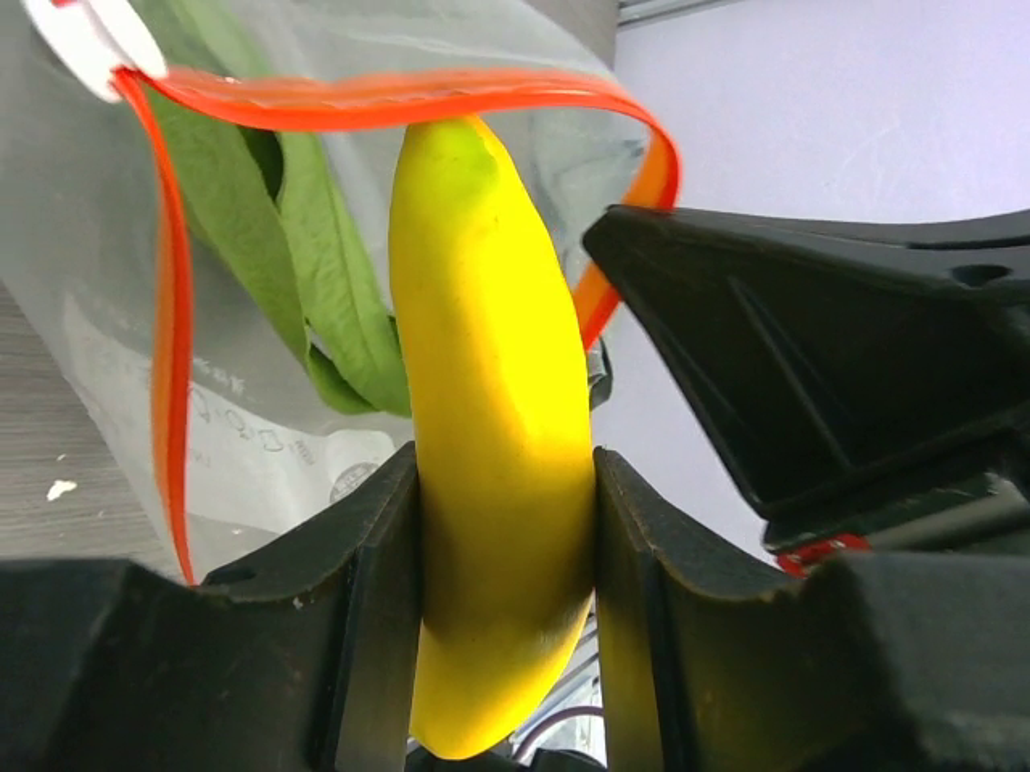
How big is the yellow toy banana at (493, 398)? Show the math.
Real size ≈ 12.5 cm
Opposite edges: (480, 119), (509, 732)
Size in the image = √((509 - 480)² + (732 - 119)²) = 614 px
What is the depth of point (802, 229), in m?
0.140
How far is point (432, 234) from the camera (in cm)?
10.5
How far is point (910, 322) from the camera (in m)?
0.125
